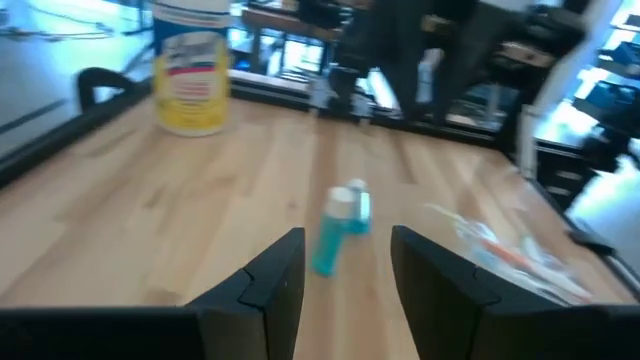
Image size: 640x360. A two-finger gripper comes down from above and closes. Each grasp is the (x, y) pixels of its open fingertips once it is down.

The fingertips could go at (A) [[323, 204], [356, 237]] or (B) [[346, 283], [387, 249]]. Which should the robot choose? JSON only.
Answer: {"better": "A", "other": "misses"}

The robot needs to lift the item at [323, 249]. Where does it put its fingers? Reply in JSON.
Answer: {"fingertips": [[312, 214], [362, 229]]}

